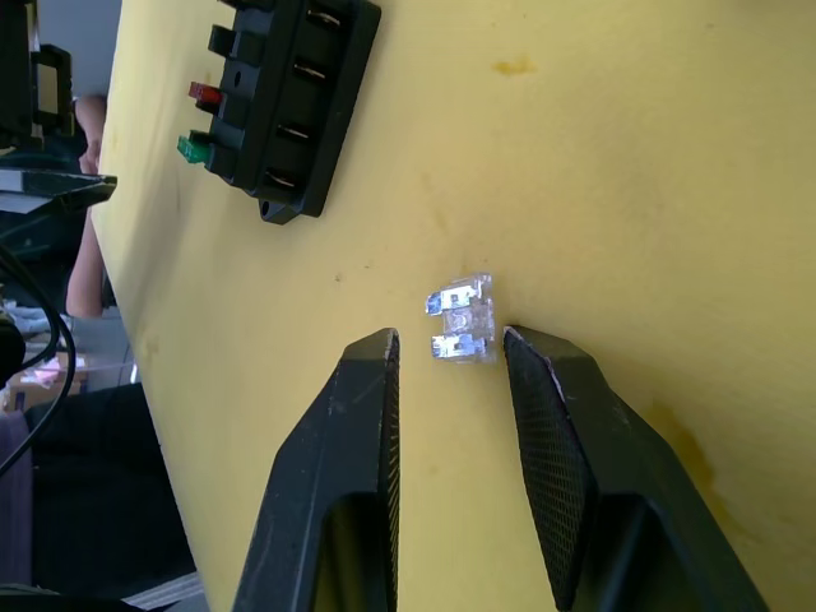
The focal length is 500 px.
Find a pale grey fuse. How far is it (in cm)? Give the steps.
Location: (462, 319)
Opposite edges: (457, 280), (464, 359)
Size in pixels = √((464 − 457)² + (359 − 280)²) = 79 px
Physical size ≈ 1.7 cm
Distance = focal length × physical size ÷ size in pixels = 500 × 1.7 ÷ 79 = 10.8 cm
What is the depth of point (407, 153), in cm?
12.9
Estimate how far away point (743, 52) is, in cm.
7.1
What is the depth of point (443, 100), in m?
0.120
